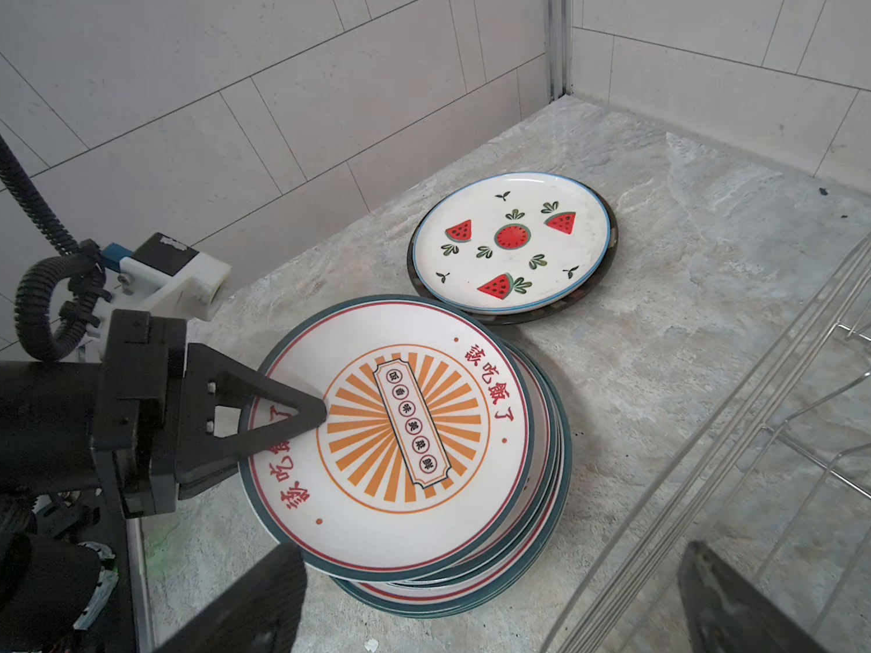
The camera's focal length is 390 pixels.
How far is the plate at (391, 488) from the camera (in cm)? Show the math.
Physical size ≈ 17.4 cm
Edges: (362, 580), (419, 299)
Apparent size = √((419 − 362)² + (580 − 299)²) = 287 px
Distance = focal length × physical size / apparent size = 390 × 17.4 / 287 = 23.6 cm
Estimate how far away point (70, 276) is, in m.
0.196
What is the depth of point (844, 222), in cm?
38.2
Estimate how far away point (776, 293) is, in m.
0.350
